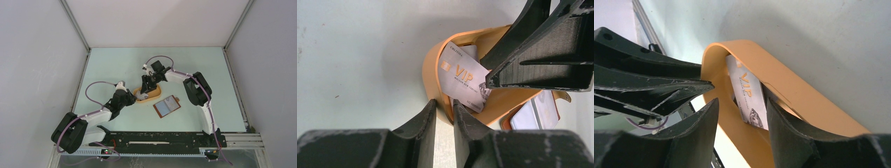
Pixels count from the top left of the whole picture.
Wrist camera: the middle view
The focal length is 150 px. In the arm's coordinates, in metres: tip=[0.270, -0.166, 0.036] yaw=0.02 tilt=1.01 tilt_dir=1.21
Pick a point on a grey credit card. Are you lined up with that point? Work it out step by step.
Grey credit card: pixel (461, 78)
Spot straight below the gripper: (431, 100)
Gap right in the image ~ 0.031 m
Gap up in the image ~ 0.024 m
Image right, in the arm's axes = (cos(yaw), sin(yaw)) = (cos(0.02), sin(0.02)) = (1.000, 0.020)
Image up, in the arm's axes = (-sin(yaw), cos(yaw)) = (-0.020, 1.000)
Move = gap right * image right + gap up * image up = 0.031 * (1.000, 0.020) + 0.024 * (-0.020, 1.000) = (0.031, 0.025) m
New position = tip + move = (0.270, -0.166) + (0.031, 0.025) = (0.301, -0.141) m
Length of the move = sqrt(0.031**2 + 0.025**2) = 0.040 m
Lined up (within 0.02 m)? 0.040 >= 0.02, so no
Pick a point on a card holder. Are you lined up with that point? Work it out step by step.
Card holder: pixel (535, 112)
Spot straight below the gripper: (431, 100)
Gap right in the image ~ 0.197 m
Gap up in the image ~ -0.030 m
Image right, in the arm's axes = (cos(yaw), sin(yaw)) = (cos(0.02), sin(0.02)) = (1.000, 0.020)
Image up, in the arm's axes = (-sin(yaw), cos(yaw)) = (-0.020, 1.000)
Move = gap right * image right + gap up * image up = 0.197 * (1.000, 0.020) + (-0.030) * (-0.020, 1.000) = (0.198, -0.026) m
New position = tip + move = (0.270, -0.166) + (0.198, -0.026) = (0.468, -0.192) m
Length of the move = sqrt(0.198**2 + (-0.026)**2) = 0.200 m
Lined up (within 0.02 m)? 0.200 >= 0.02, so no
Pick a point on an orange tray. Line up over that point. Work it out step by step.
Orange tray: pixel (431, 70)
Spot straight below the gripper: (431, 100)
Gap right in the image ~ -0.016 m
Gap up in the image ~ 0.030 m
Image right, in the arm's axes = (cos(yaw), sin(yaw)) = (cos(0.02), sin(0.02)) = (1.000, 0.020)
Image up, in the arm's axes = (-sin(yaw), cos(yaw)) = (-0.020, 1.000)
Move = gap right * image right + gap up * image up = -0.016 * (1.000, 0.020) + 0.030 * (-0.020, 1.000) = (-0.017, 0.030) m
New position = tip + move = (0.270, -0.166) + (-0.017, 0.030) = (0.253, -0.136) m
Length of the move = sqrt((-0.017)**2 + 0.030**2) = 0.034 m
Lined up already (within 0.02 m)? 0.034 >= 0.02, so no
